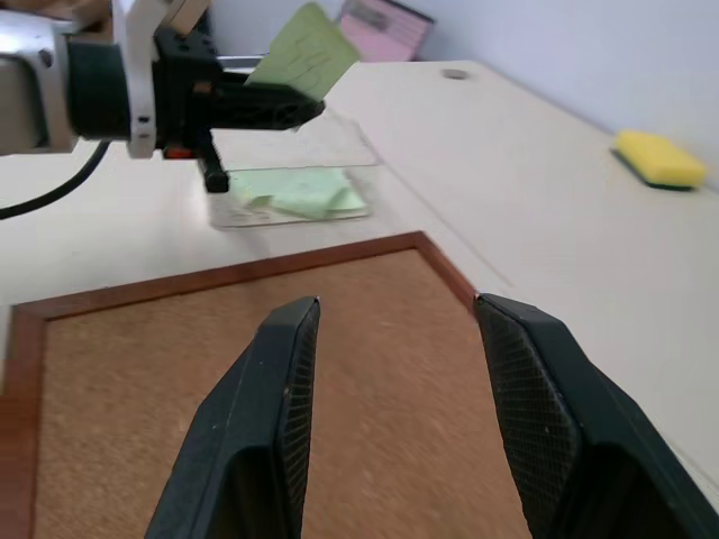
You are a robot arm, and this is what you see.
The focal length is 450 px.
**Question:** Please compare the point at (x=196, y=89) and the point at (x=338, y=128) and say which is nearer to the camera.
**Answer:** the point at (x=196, y=89)

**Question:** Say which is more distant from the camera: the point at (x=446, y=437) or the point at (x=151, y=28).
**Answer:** the point at (x=446, y=437)

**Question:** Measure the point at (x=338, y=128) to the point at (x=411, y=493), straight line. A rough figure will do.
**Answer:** 427 mm

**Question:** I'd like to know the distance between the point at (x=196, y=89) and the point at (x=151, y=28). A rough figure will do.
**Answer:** 34 mm

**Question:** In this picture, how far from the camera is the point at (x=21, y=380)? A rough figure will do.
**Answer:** 228 mm

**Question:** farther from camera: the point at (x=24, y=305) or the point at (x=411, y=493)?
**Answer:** the point at (x=24, y=305)

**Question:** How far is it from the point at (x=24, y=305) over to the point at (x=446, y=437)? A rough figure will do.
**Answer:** 260 mm

